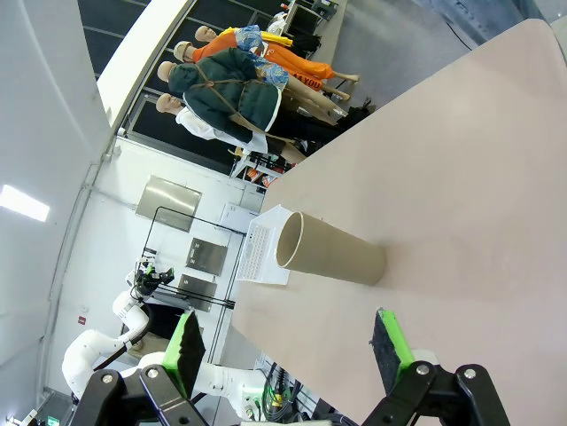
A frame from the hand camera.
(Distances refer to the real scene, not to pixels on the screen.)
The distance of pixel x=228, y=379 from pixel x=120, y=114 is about 4.1 metres.
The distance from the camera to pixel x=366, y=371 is 0.4 metres.
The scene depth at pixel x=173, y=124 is 4.4 metres.
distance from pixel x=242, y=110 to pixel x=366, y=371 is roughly 1.9 metres
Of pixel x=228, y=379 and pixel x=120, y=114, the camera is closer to pixel x=228, y=379.
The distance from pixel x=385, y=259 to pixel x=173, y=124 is 4.6 metres.
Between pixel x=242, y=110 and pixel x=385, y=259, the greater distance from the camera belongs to pixel x=242, y=110.
